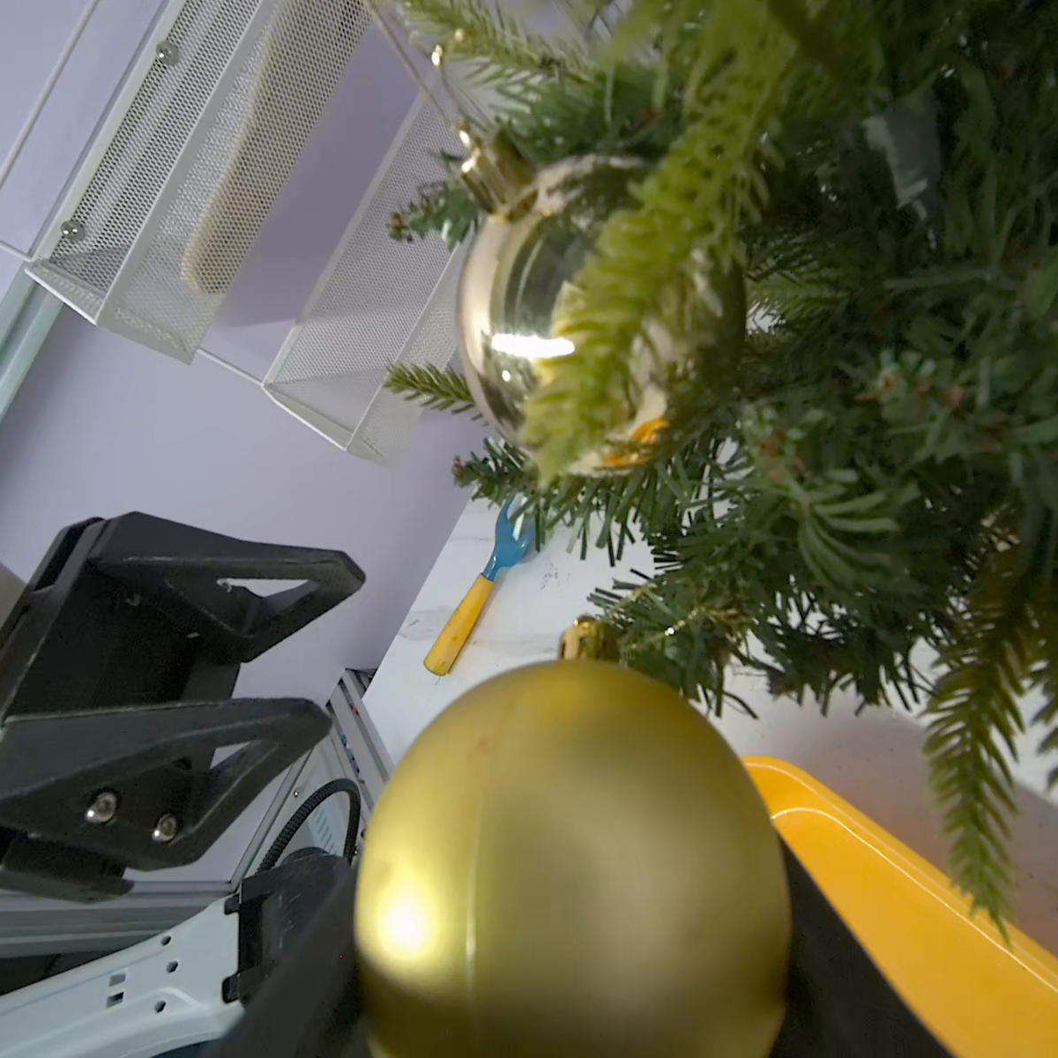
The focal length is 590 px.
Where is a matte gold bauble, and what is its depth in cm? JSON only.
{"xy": [576, 901], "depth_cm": 6.6}
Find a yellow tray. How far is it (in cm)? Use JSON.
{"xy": [994, 994], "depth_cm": 24.9}
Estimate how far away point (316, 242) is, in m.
0.536
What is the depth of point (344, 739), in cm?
66.3
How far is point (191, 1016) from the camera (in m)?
0.061
